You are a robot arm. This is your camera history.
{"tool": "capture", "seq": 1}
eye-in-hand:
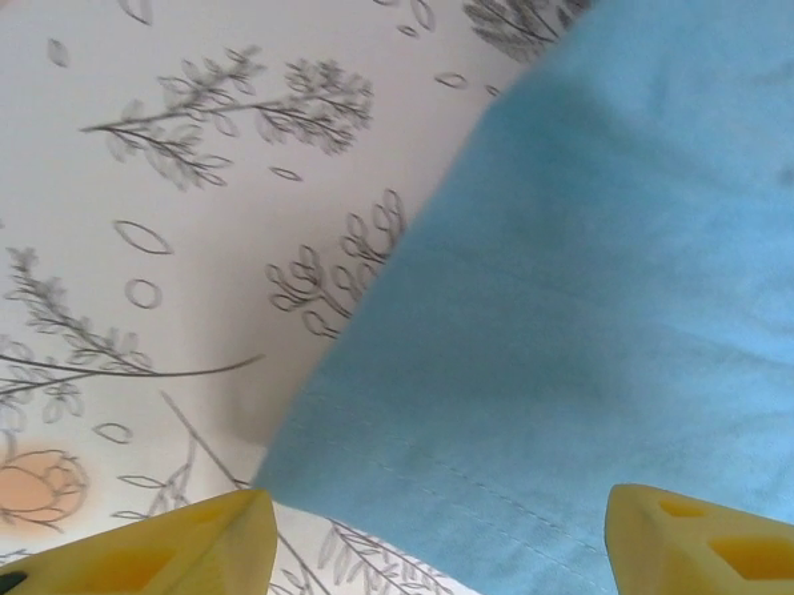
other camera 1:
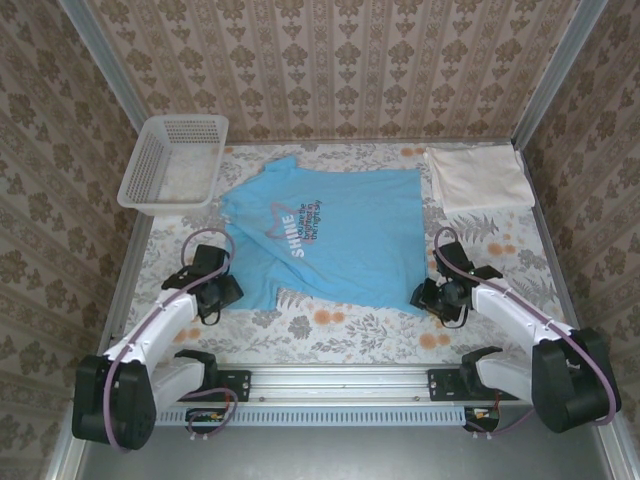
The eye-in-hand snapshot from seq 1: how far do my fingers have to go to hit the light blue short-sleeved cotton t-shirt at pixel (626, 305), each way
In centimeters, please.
Right: 4.2 centimetres, up: 2.5 centimetres, forward: 3.6 centimetres
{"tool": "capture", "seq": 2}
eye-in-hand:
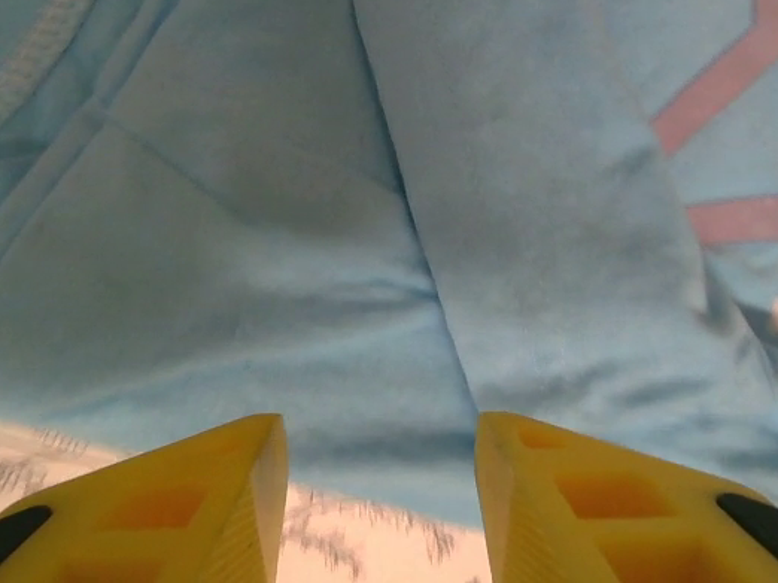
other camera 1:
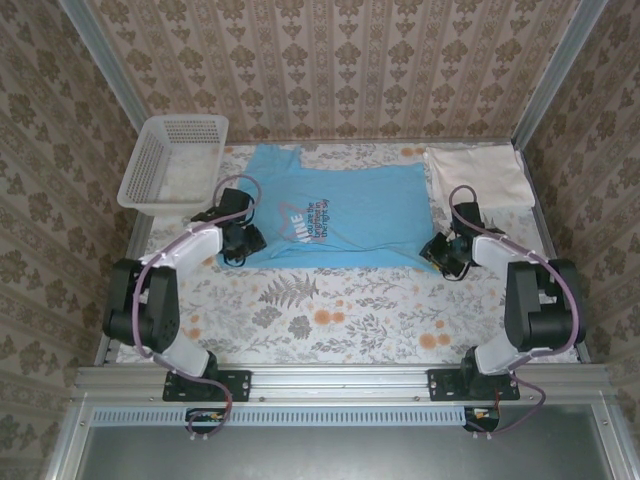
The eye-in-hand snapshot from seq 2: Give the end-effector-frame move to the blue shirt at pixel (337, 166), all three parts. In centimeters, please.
Left: 0.9 centimetres, up: 2.8 centimetres, forward: 5.1 centimetres
